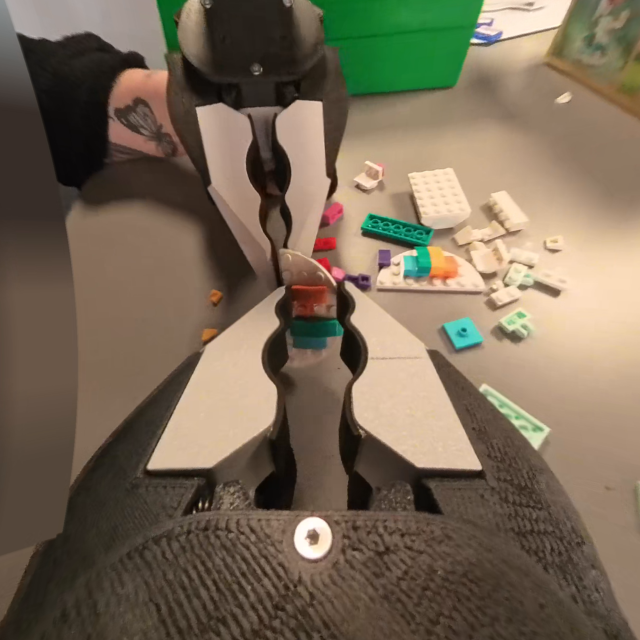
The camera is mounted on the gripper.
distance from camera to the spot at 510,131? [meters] 0.278 m.
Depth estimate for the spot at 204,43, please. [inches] 6.1 in.
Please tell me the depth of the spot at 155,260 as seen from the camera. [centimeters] 23.7 cm.
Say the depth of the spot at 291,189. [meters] 0.158 m.
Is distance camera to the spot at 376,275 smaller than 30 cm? Yes.
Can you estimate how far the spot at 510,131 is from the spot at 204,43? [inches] 10.1 in.
